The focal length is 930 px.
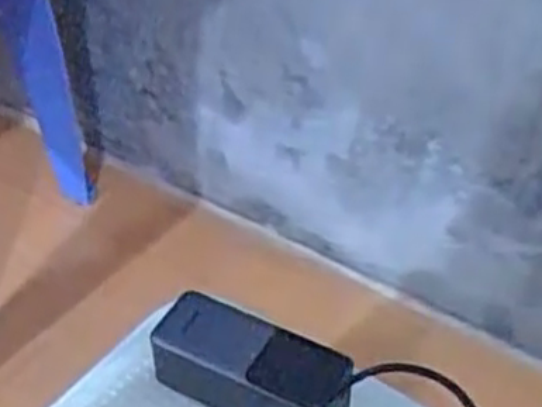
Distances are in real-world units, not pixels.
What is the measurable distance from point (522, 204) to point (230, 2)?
1.306 ft

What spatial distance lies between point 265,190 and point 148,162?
0.669 feet

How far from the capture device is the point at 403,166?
102.5 cm

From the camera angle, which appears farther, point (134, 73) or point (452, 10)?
point (134, 73)

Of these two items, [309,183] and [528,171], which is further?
[309,183]

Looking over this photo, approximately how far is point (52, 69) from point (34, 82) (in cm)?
4.8

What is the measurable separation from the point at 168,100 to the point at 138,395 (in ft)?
1.899

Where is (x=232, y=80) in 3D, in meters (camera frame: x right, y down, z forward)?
(-0.046, -0.145, 1.110)

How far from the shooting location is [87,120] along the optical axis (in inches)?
51.07

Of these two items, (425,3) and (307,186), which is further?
(307,186)

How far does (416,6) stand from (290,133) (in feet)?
0.693

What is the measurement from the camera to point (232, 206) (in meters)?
1.197

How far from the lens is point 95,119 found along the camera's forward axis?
1287mm

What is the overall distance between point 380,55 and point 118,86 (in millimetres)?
383

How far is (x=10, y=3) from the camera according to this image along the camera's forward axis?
3.499 ft

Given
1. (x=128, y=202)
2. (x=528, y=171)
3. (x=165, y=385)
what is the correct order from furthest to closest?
(x=128, y=202), (x=528, y=171), (x=165, y=385)

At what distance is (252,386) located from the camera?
61.2cm

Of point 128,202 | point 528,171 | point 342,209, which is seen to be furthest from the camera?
point 128,202

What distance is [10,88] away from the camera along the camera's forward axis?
1319 millimetres

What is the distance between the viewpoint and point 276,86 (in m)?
1.072

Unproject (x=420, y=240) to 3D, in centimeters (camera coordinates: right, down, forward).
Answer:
(16.5, 4.1, 105.8)

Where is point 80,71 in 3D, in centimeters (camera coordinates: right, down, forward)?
(-25.6, -17.8, 124.4)

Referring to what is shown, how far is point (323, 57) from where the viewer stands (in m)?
1.026
